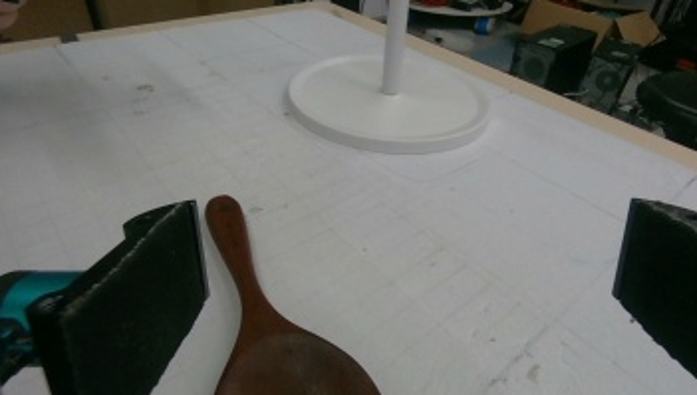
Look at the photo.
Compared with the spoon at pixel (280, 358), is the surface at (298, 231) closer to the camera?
no
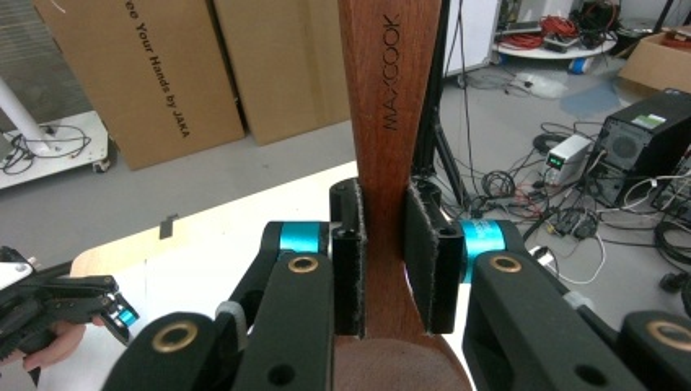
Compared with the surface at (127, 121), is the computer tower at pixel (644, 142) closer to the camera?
yes
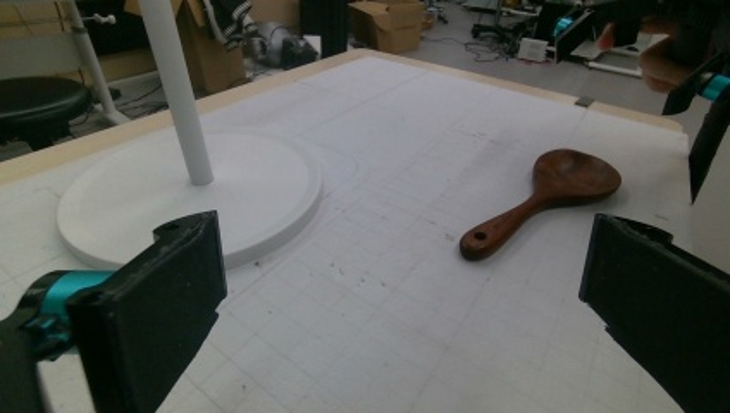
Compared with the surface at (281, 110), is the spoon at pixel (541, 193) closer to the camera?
yes
